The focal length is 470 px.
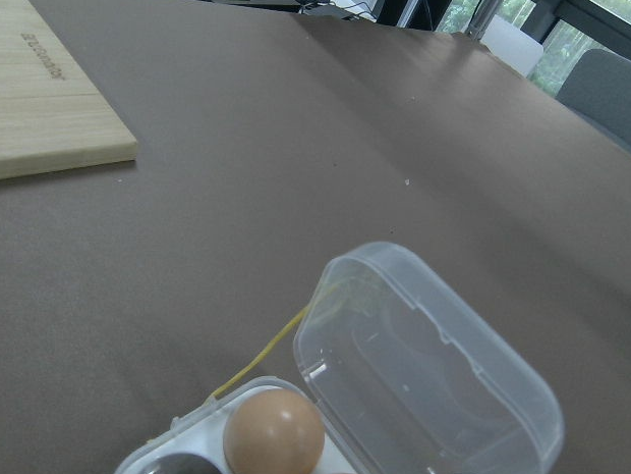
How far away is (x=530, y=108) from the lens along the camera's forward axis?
2.967ft

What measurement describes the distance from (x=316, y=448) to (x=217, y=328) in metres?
0.112

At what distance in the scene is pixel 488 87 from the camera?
2.923 feet

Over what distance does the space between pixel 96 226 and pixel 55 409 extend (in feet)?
0.399

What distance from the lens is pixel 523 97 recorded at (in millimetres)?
936

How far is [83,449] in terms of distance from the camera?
0.212 metres

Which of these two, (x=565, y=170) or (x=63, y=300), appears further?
(x=565, y=170)

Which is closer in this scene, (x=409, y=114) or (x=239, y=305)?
(x=239, y=305)

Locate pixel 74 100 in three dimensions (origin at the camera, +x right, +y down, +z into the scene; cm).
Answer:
(-18.3, -10.4, 35.9)

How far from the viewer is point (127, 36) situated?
49.5 centimetres

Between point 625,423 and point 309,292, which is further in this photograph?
point 625,423

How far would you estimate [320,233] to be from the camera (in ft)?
1.266

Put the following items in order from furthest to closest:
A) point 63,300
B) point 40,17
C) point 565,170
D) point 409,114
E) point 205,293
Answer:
point 565,170, point 409,114, point 40,17, point 205,293, point 63,300

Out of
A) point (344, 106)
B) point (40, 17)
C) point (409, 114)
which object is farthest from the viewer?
point (409, 114)

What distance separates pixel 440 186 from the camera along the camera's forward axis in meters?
0.529

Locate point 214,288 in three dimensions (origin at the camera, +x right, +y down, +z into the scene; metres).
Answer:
(-0.065, 0.033, 0.304)

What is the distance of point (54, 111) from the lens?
34.1 cm

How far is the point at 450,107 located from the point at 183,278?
22.13 inches

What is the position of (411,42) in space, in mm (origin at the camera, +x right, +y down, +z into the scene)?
(183, -370, 901)

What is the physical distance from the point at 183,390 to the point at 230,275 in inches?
3.50

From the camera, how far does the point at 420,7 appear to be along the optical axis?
1008 mm

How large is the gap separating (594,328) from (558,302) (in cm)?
4.0

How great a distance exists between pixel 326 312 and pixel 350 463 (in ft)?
0.232
